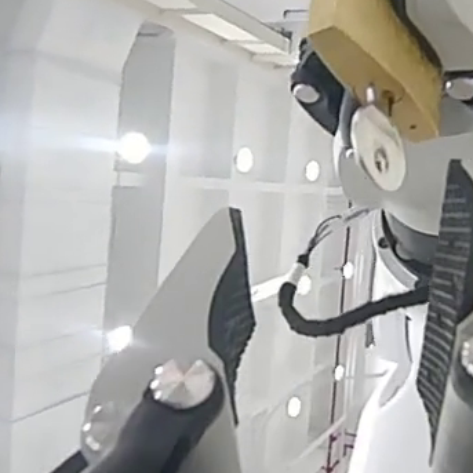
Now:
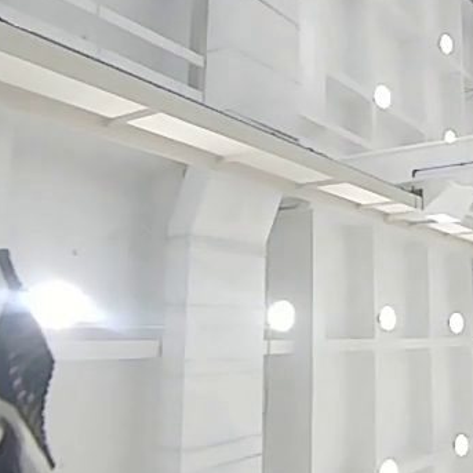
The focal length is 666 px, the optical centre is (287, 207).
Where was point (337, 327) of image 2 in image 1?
[192, 164]
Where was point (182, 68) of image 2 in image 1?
out of view
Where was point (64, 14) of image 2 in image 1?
out of view
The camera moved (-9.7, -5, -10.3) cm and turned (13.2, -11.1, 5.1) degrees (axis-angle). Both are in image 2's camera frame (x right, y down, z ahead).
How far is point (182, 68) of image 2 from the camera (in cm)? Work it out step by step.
In image 1: out of view, so can't triangulate
Estimated depth ≈ 443.5 cm
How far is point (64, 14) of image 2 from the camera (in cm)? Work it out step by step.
In image 1: out of view, so can't triangulate
Estimated depth ≈ 387.4 cm
